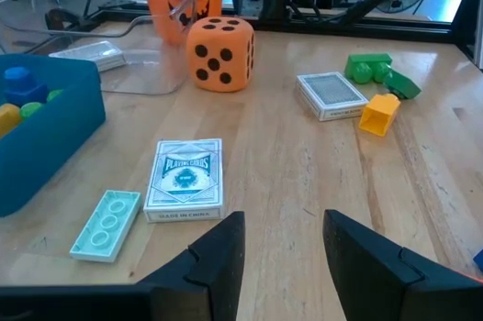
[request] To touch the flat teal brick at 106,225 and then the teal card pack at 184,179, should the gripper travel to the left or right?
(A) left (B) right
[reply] B
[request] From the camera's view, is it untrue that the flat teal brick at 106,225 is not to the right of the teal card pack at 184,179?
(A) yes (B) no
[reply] B
